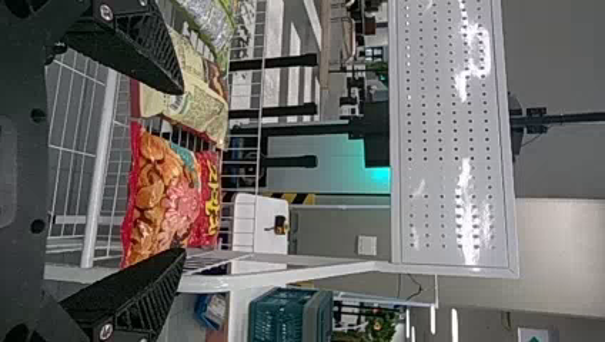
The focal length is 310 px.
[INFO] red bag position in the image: column 167, row 198
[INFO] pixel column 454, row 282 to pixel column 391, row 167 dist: 1.73 metres
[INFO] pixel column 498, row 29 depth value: 0.53 metres
